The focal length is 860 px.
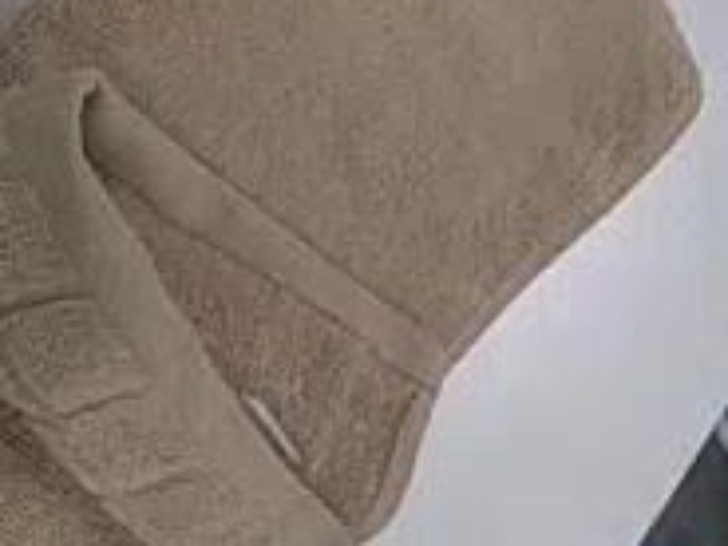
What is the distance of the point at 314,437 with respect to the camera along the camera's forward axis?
0.798 ft

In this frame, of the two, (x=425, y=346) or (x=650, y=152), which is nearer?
(x=425, y=346)

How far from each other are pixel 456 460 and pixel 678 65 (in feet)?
0.522

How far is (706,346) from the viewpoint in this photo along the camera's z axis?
0.394 metres

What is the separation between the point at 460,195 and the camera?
0.271m

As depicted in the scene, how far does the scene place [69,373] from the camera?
0.185 metres

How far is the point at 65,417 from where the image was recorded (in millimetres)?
191

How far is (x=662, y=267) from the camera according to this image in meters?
0.370

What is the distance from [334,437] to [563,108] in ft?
0.427

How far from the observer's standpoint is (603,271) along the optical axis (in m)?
0.348

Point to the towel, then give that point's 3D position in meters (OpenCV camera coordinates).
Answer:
[381, 21], at (0.004, -0.071, 0.243)

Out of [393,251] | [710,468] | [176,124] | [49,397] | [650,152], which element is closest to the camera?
[49,397]

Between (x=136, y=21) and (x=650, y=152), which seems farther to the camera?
(x=650, y=152)

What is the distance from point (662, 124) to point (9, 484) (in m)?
0.238

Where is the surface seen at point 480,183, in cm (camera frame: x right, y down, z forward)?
(3.6, -2.8, 27.5)

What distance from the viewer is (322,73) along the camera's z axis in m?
0.235

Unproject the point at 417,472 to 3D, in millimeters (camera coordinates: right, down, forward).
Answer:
(17, 69, 302)

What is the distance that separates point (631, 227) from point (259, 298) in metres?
0.183
